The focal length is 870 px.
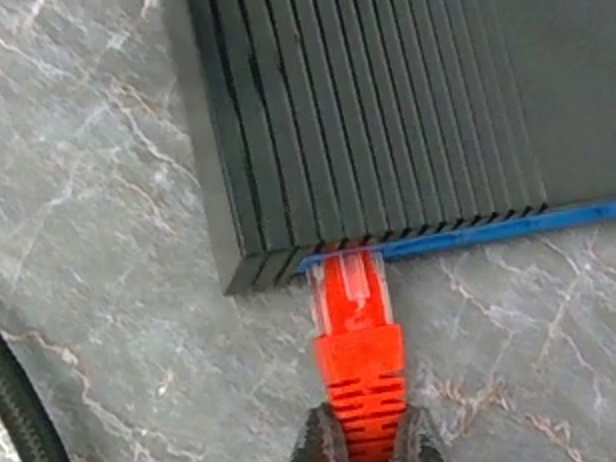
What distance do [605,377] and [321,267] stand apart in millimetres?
62

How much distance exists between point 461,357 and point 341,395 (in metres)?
0.03

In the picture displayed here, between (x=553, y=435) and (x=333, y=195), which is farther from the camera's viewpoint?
(x=553, y=435)

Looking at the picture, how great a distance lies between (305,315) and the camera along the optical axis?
6.21 inches

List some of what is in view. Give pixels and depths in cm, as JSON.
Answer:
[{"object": "red plug", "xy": [357, 335], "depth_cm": 14.1}, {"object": "switch", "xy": [543, 45], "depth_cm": 14.7}]

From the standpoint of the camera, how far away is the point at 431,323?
0.16 metres

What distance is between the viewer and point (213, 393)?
0.499 feet

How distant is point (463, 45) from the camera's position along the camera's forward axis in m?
0.14

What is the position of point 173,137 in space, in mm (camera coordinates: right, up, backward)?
(-24, 17, -163)

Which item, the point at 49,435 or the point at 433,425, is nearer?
the point at 49,435

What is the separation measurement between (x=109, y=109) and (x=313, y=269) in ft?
0.16

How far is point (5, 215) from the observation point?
0.15m

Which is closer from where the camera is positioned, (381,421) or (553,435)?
(381,421)

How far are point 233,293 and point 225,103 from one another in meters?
0.04

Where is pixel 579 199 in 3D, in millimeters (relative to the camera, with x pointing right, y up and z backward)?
(45, 5, -142)

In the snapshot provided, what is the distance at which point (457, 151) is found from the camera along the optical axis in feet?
0.46

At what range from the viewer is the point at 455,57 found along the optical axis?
0.14m

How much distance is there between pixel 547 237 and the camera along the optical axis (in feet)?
0.55
